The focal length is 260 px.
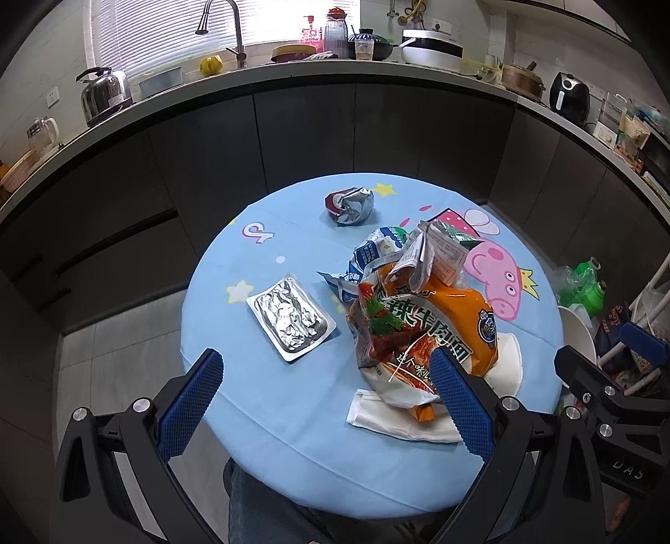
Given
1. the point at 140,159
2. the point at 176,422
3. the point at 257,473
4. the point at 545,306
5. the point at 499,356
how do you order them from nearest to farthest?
the point at 176,422, the point at 257,473, the point at 499,356, the point at 545,306, the point at 140,159

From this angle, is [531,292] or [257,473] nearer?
[257,473]

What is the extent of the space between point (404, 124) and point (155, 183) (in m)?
0.94

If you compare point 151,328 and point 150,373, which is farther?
point 151,328

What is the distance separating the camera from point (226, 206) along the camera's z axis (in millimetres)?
849

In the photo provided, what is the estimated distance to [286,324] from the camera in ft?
0.91

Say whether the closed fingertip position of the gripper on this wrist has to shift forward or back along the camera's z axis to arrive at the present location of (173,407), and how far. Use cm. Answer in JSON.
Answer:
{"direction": "back", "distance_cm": 6.4}

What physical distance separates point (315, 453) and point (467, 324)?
0.580 feet

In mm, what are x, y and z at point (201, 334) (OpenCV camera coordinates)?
(-153, 64, 279)

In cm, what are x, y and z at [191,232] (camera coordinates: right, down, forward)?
(-51.7, -18.4, 86.4)

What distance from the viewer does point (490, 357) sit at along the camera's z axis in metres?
0.19

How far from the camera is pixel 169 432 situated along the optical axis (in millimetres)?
59

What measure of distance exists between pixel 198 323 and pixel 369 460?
0.816 ft

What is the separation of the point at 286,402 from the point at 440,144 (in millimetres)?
1192

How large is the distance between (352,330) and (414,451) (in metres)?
0.14

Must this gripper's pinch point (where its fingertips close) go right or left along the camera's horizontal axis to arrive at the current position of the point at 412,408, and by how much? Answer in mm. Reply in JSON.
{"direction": "right", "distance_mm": 68}

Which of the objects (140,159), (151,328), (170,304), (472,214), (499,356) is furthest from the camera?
(170,304)

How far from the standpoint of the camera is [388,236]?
0.30 meters

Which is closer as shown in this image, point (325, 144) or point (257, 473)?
point (257, 473)

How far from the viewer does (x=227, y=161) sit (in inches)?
28.74

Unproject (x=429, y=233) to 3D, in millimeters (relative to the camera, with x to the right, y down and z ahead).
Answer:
(104, -50, 250)

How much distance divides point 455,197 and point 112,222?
1.06 meters

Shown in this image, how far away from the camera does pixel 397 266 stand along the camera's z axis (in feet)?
0.69

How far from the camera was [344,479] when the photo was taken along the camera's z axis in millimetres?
180

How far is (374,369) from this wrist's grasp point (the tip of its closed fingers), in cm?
11.9

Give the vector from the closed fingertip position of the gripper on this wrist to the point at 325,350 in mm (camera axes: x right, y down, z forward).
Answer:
(-4, 39, 139)

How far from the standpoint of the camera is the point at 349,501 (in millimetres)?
166
